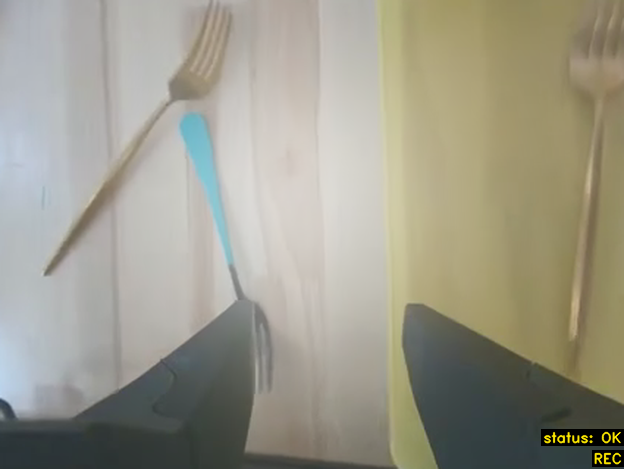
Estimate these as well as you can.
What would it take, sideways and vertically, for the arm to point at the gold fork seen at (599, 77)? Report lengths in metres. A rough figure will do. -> 0.15 m to the right / 0.05 m up.
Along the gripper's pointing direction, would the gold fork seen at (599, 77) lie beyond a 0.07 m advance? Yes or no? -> Yes.
